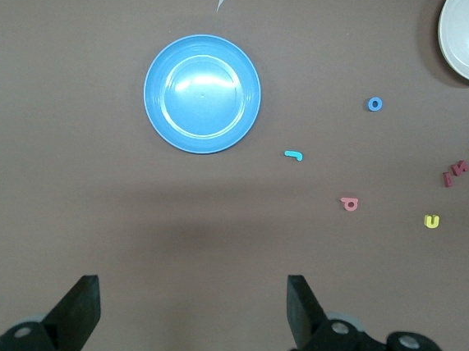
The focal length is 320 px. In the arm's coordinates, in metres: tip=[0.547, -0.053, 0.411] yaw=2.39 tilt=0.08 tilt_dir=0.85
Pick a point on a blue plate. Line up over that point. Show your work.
Blue plate: pixel (202, 93)
Going straight down, the gripper lands at: (208, 158)
Offset right in the image ≈ -0.007 m
Offset up in the image ≈ 0.115 m
Image right, in the arm's axes = (cos(yaw), sin(yaw)) = (cos(2.39), sin(2.39)) = (-0.731, 0.683)
Image up, in the arm's axes = (-sin(yaw), cos(yaw)) = (-0.683, -0.731)
Move = offset right × image right + offset up × image up = -0.007 × (-0.731, 0.683) + 0.115 × (-0.683, -0.731) = (-0.073, -0.089) m
New position = tip + move = (0.547, -0.053) + (-0.073, -0.089) = (0.474, -0.142) m
Length of the move = √((-0.073)² + (-0.089)²) = 0.115 m
Lined up before the move (within 0.02 m)? 0.115 ≥ 0.02, so no
